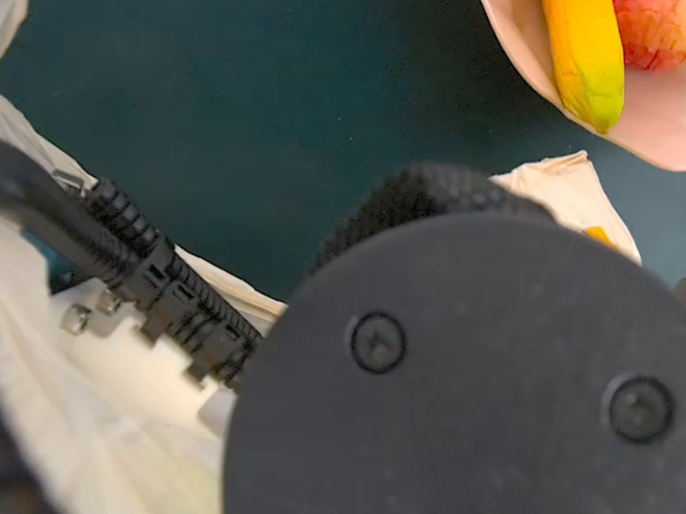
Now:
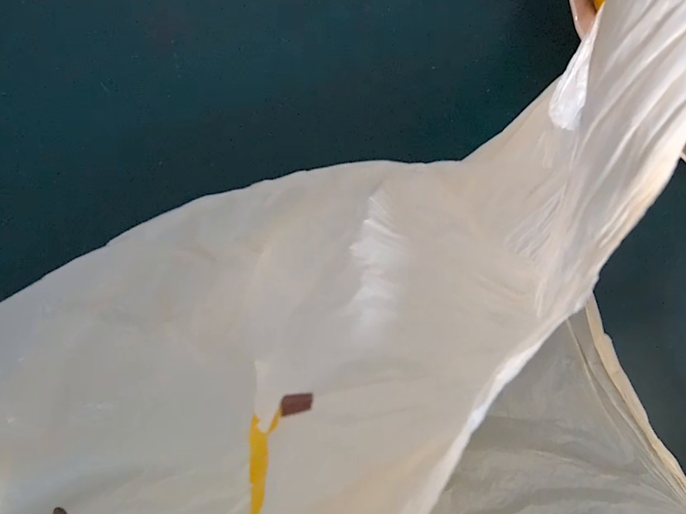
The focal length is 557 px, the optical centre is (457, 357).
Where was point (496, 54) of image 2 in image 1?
out of view
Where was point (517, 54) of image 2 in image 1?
out of view
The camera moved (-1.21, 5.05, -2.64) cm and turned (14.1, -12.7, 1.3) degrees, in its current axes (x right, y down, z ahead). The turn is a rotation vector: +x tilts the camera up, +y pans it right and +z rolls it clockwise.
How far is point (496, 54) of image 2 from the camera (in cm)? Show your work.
Same point in image 1: out of view, so can't triangulate
Depth ≈ 32.6 cm
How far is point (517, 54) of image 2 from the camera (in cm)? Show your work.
Same point in image 1: out of view, so can't triangulate
Depth ≈ 32.8 cm
